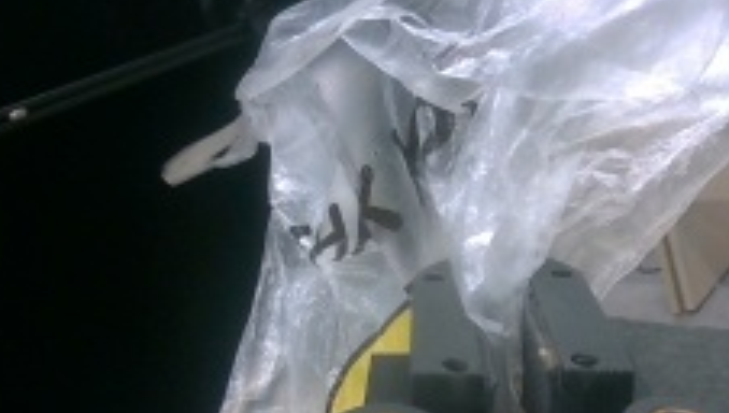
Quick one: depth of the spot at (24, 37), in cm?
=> 126.6 cm
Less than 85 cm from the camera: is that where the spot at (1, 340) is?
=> nope
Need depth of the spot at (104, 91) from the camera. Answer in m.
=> 1.332 m
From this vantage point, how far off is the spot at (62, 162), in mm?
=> 1297 mm
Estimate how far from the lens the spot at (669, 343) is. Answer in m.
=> 1.672 m
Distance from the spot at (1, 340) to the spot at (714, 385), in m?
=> 1.421 m
